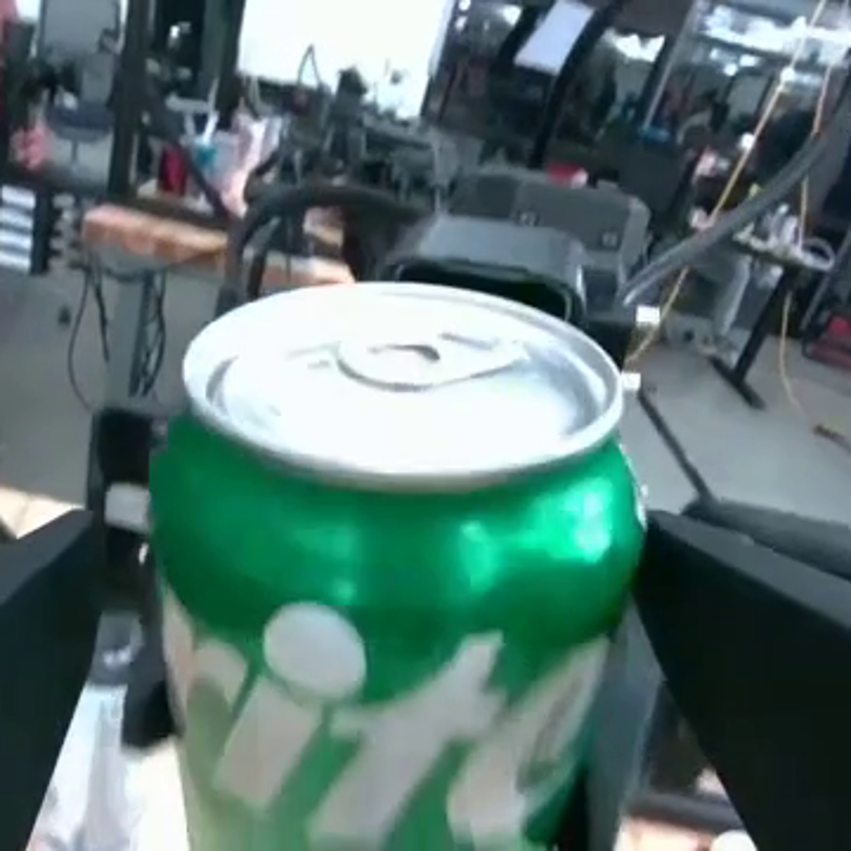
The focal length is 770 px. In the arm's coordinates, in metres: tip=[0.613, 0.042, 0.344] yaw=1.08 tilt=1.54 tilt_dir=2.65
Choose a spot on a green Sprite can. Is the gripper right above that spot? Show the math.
Green Sprite can: at (391, 592)
Where the gripper would land: (388, 549)
Error right in the picture ≈ -0.006 m
Error up in the picture ≈ -0.028 m
Picture right, in the arm's axes = (cos(yaw), sin(yaw)) = (cos(1.08), sin(1.08)) = (0.471, 0.882)
Picture up, in the arm's axes = (-sin(yaw), cos(yaw)) = (-0.882, 0.471)
Move = error right * picture right + error up * picture up = -0.006 * (0.471, 0.882) + (-0.028) * (-0.882, 0.471) = (0.022, -0.018) m
Target = tip + move = (0.613, 0.042) + (0.022, -0.018) = (0.635, 0.024) m
Length of the move = sqrt(0.022^2 + (-0.018)^2) = 0.028 m
Lined up (within 0.02 m)? 0.028 >= 0.02, so no
